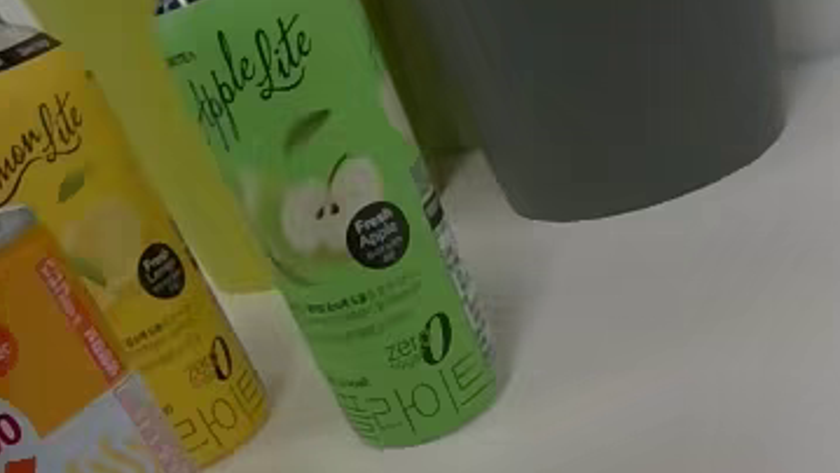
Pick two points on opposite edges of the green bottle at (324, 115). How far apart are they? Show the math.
Physical size ≈ 5.8 cm
Edge pixels: (217, 160), (390, 88)
Size in the image = √((390 - 217)² + (160 - 88)²) = 187 px
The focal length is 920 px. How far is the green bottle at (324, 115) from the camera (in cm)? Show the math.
Distance from the camera = focal length · physical size / size in the image = 920 · 5.8 / 187 = 28.5 cm
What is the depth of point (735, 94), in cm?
42.9
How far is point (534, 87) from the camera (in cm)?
42.1
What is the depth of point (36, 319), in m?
0.215
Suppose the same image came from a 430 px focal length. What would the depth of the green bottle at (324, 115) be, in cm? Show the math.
Distance from the camera = focal length · physical size / size in the image = 430 · 5.8 / 187 = 13.3 cm
